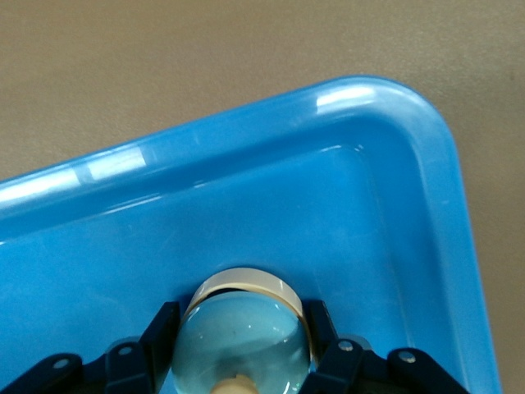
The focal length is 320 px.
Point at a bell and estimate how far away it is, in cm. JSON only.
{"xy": [239, 345], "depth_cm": 11.9}
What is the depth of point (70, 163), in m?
0.115
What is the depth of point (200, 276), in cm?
15.3
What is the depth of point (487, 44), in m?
0.132
